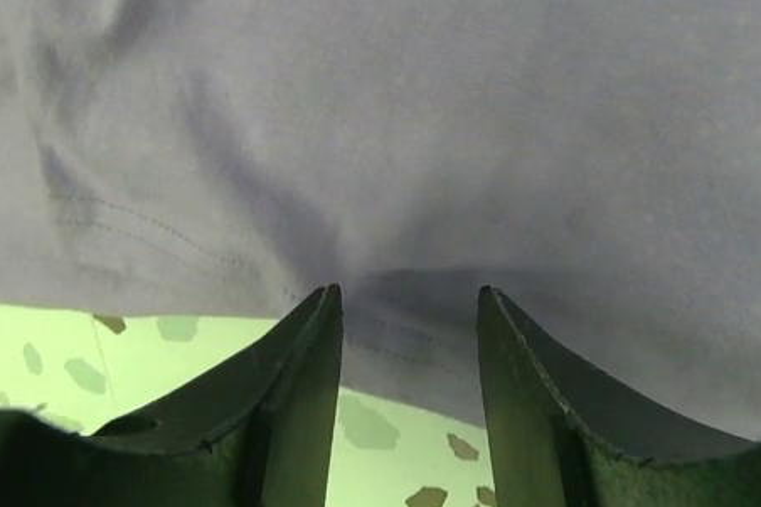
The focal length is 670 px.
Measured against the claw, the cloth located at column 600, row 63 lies right.
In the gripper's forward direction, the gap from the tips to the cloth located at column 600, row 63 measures 3.1 cm.
